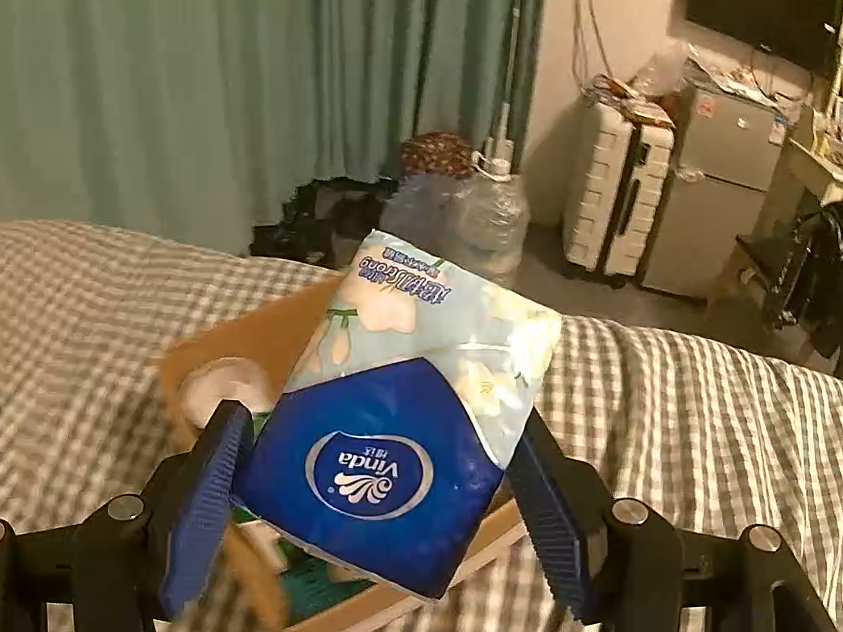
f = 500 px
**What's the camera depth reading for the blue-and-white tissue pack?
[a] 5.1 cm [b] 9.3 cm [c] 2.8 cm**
[b] 9.3 cm

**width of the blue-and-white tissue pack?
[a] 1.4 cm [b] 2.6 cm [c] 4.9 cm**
[c] 4.9 cm

